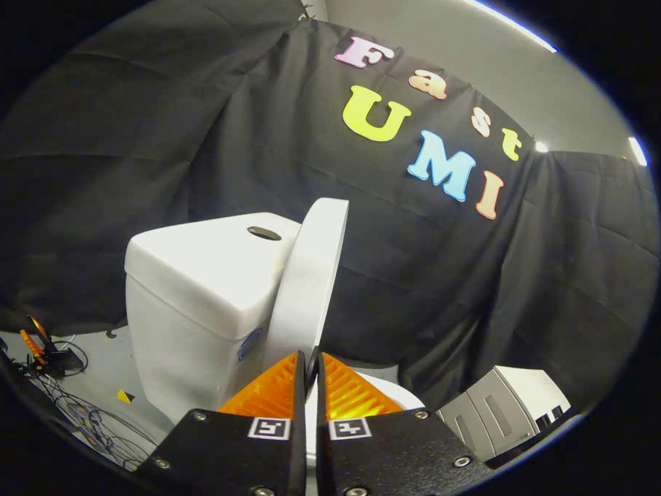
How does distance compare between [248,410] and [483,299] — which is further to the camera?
[483,299]

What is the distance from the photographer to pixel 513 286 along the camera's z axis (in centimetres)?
100.9

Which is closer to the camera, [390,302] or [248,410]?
[248,410]

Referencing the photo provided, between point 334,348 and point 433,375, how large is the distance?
2.444ft

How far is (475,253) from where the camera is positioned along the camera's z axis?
119.3 centimetres

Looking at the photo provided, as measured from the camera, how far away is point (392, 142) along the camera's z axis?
3.263 ft

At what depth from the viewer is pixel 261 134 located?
0.907 m

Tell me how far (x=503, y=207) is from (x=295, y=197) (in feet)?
4.107

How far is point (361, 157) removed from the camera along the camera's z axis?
0.998 metres

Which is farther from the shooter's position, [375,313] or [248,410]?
[375,313]

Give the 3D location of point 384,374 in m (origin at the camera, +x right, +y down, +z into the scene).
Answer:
(0.369, 0.943, 1.301)

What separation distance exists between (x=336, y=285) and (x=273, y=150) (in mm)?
789

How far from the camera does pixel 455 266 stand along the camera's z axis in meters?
1.199

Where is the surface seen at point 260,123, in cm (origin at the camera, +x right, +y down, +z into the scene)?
(-30.7, -65.3, 88.9)

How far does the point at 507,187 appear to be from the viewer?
112.9 centimetres

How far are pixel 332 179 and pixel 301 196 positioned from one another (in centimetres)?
16.5

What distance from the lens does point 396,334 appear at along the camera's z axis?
128.6 centimetres
